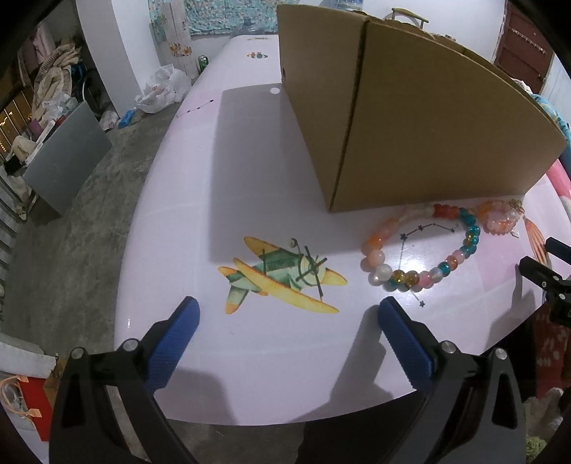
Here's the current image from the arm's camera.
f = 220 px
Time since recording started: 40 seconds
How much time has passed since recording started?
40 seconds

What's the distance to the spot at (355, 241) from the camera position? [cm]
13.6 centimetres

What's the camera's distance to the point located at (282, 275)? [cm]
12.8 centimetres

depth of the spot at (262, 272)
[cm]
12.9 centimetres

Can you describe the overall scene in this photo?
A white table with leaf-like printed designs holds a brown cardboard box and some beaded jewellery. Black gripper fingers reach in from the bottom of the view, with another dark gripper part at the right edge. Behind the table are a grey floor, a plastic bag and some household clutter.

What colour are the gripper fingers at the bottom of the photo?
The gripper fingers are black.

